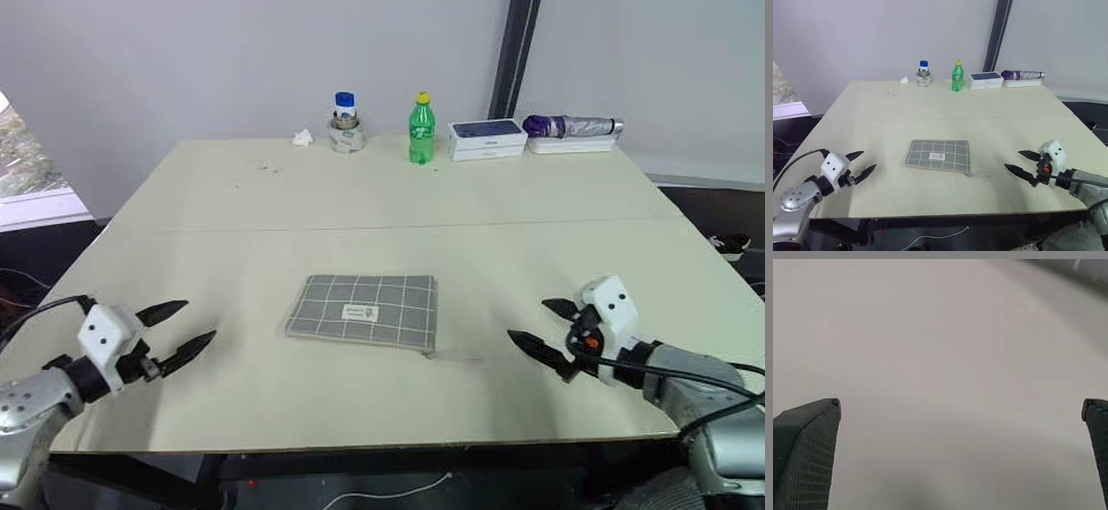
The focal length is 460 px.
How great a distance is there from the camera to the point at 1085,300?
195 mm

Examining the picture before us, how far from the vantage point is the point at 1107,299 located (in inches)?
7.60

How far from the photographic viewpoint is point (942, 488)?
141mm

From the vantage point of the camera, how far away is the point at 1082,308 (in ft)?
0.632

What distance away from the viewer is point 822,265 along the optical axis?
285mm
